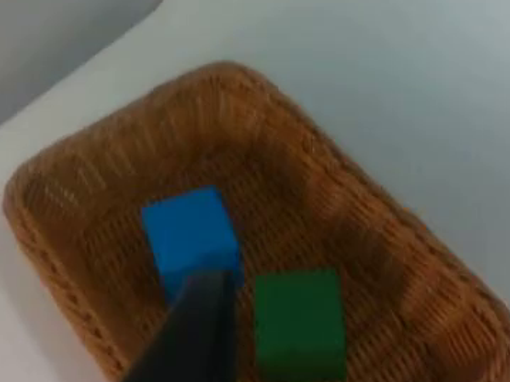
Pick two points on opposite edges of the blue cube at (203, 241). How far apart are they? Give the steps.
Physical span ~ 5.0 cm
Opposite edges: (154, 256), (234, 232)
Span in the image = sqrt((234 - 154)**2 + (256 - 232)**2) = 84 px
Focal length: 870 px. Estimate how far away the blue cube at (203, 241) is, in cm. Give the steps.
Depth = focal length * physical span / span in the image = 870 * 5.0 / 84 = 51.8 cm
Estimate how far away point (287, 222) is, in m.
0.59
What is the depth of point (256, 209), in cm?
60.2
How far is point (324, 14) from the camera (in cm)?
74.2
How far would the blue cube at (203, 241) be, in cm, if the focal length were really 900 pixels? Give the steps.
Depth = focal length * physical span / span in the image = 900 * 5.0 / 84 = 53.6 cm
